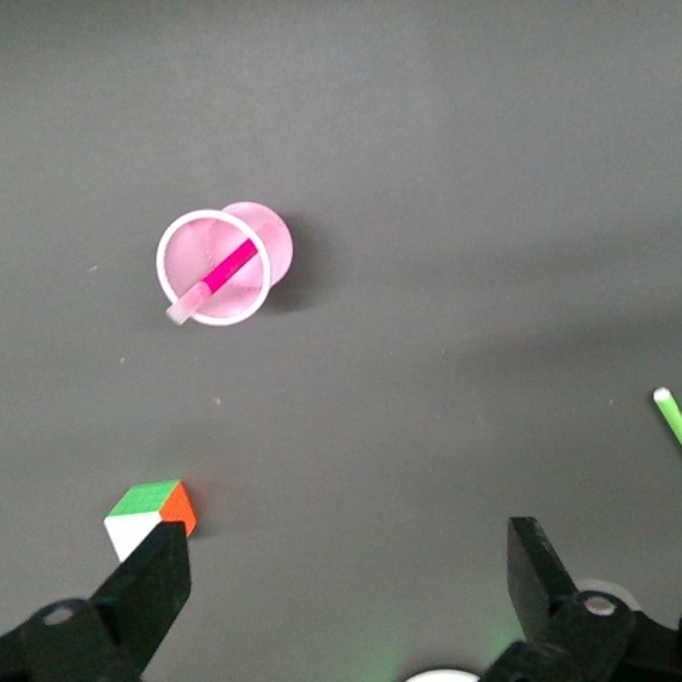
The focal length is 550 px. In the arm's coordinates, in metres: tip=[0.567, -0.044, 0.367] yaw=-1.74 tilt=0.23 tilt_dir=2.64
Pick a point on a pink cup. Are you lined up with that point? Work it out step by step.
Pink cup: pixel (202, 237)
Going straight down, the gripper lands at: (403, 292)
Offset right in the image ≈ -0.176 m
Offset up in the image ≈ 0.058 m
Image right, in the arm's axes = (cos(yaw), sin(yaw)) = (cos(-1.74), sin(-1.74)) = (-0.168, -0.986)
Image up, in the arm's axes = (-sin(yaw), cos(yaw)) = (0.986, -0.168)
Move = offset right × image right + offset up × image up = -0.176 × (-0.168, -0.986) + 0.058 × (0.986, -0.168) = (0.087, 0.164) m
New position = tip + move = (0.567, -0.044) + (0.087, 0.164) = (0.654, 0.120) m
Distance to move = √(0.087² + 0.164²) = 0.186 m
Lined up (within 0.02 m)? 0.186 ≥ 0.02, so no
